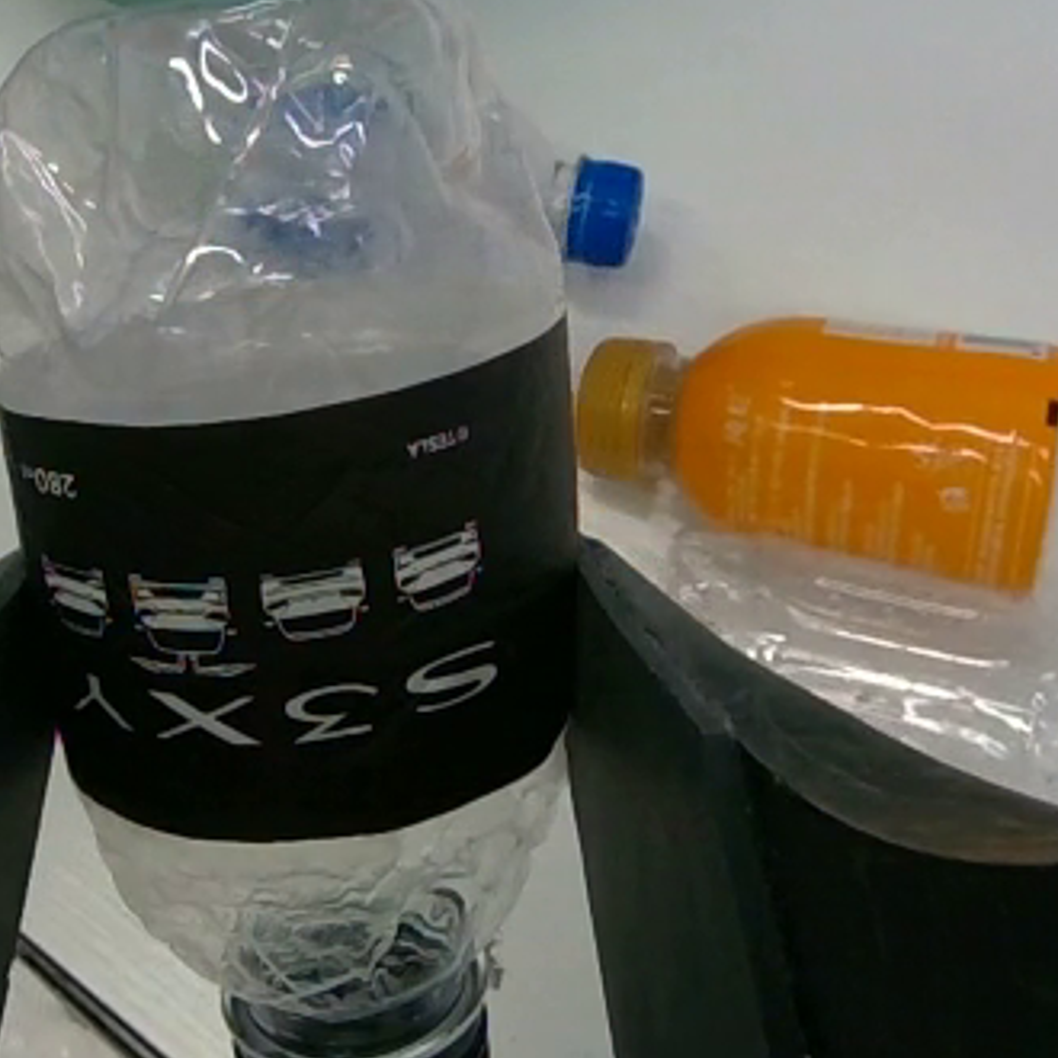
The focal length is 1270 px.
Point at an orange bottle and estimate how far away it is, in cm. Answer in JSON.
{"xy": [857, 444], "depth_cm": 30.0}
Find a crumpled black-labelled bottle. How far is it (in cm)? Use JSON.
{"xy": [286, 549], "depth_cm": 11.2}
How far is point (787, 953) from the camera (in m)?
0.071
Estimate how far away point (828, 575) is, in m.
0.341
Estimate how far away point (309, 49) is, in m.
0.121
